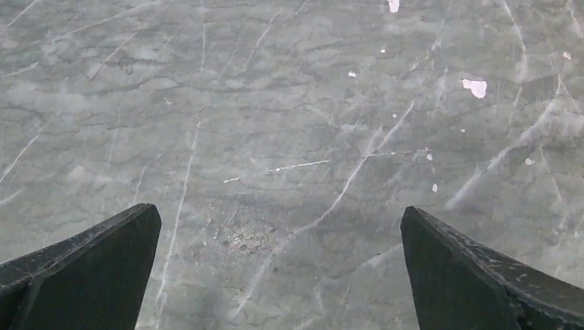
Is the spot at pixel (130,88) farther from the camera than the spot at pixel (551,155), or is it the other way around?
the spot at pixel (130,88)
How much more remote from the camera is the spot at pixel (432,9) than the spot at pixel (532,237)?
6.2 centimetres
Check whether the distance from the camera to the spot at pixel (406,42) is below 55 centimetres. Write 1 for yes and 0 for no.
1
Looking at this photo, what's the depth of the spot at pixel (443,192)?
20.1 centimetres
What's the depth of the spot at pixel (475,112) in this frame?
21.8 centimetres
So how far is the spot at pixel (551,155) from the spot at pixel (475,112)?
4.0 centimetres
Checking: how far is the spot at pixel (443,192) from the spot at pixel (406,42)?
8.9 centimetres
